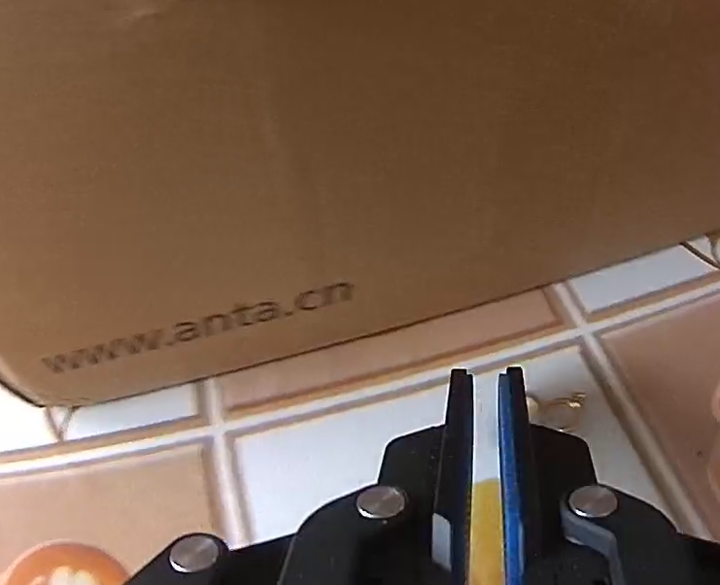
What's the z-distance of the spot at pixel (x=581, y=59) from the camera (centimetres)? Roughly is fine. The camera is 10 centimetres from the spot at pixel (x=581, y=59).
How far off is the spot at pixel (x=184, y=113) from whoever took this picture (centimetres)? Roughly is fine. The camera is 9 centimetres from the spot at pixel (x=184, y=113).
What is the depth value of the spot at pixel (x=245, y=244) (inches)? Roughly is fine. Depth: 5 inches.
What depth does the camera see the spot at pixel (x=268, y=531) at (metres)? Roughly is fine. Approximately 0.12 metres.
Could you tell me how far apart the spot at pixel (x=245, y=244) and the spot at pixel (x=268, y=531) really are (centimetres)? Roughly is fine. Around 6 centimetres, point to point.
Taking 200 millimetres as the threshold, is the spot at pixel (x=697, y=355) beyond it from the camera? no
